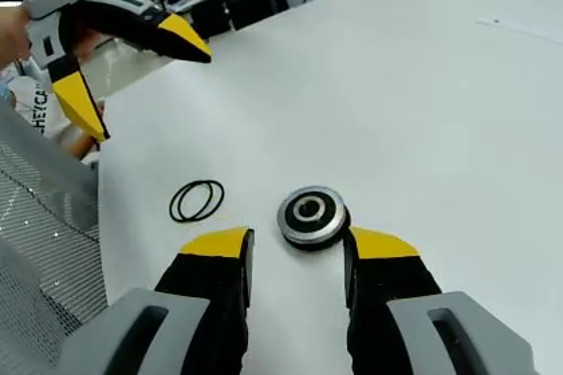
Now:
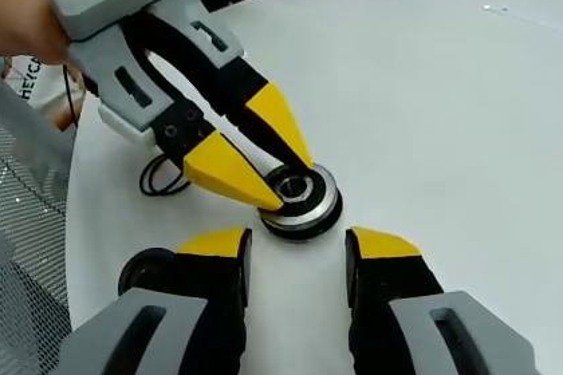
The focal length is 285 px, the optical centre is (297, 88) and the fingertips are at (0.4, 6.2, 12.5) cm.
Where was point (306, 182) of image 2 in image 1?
[319, 204]
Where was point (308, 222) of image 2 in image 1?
[319, 237]
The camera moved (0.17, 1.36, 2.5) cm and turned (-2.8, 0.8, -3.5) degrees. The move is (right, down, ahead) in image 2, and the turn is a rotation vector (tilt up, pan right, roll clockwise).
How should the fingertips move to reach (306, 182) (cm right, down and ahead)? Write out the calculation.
In image 1: (319, 204)
Lens distortion: small
With the camera's turn undone = (319, 204) rotated by (2.8, -0.8, 3.5) degrees = (308, 189)
Shift in y = 189 − 182 = 7 px, too small to triangulate
Depth ≈ 13.4 cm
Right of the camera ≈ 0.4 cm
Down from the camera ≈ 4.6 cm
Offset = (right, down, depth) − fingertips = (0.4, 4.6, 13.4) − (0.4, 6.2, 12.5) = (0.0, -1.6, 0.9) cm
Between the fingers? maybe
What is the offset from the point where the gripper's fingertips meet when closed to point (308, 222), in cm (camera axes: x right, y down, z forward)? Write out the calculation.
In image 1: (319, 237)
Lens distortion: too large to triangulate
Depth ≈ 11.9 cm
Right of the camera ≈ 0.5 cm
Down from the camera ≈ 6.1 cm
Offset = (right, down, depth) − fingertips = (0.5, 6.1, 11.9) − (0.4, 6.2, 12.5) = (0.1, -0.1, -0.6) cm
Between the fingers? yes
